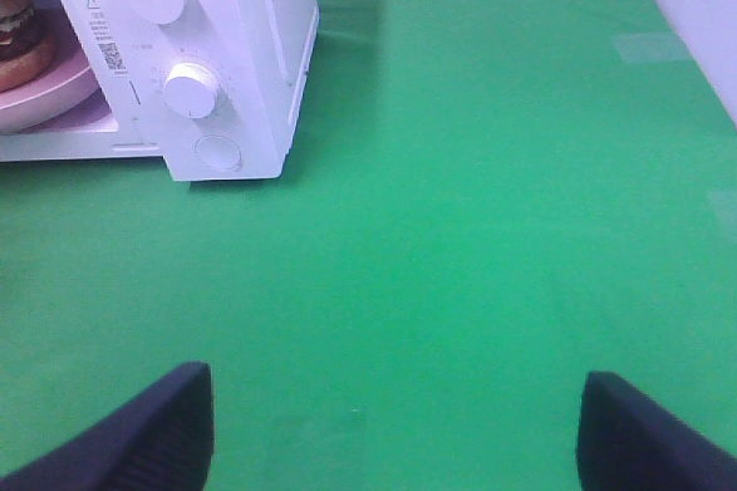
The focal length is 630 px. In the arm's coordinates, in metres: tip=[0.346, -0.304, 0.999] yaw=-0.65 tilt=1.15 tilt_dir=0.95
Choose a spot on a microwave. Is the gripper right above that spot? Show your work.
Microwave: at (259, 57)
Spot straight below the gripper: below the picture
Gap right in the picture ≈ -0.105 m
Gap up in the picture ≈ 0.356 m
Picture right, in the arm's axes = (cos(yaw), sin(yaw)) = (cos(-0.65), sin(-0.65)) = (0.796, -0.605)
Picture up, in the arm's axes = (-sin(yaw), cos(yaw)) = (0.605, 0.796)
Move = gap right × picture right + gap up × picture up = -0.105 × (0.796, -0.605) + 0.356 × (0.605, 0.796) = (0.132, 0.347) m
New position = tip + move = (0.346, -0.304) + (0.132, 0.347) = (0.478, 0.043) m
Distance to move = √(0.132² + 0.347²) = 0.371 m
Lined up (within 0.02 m)? 0.371 ≥ 0.02, so no
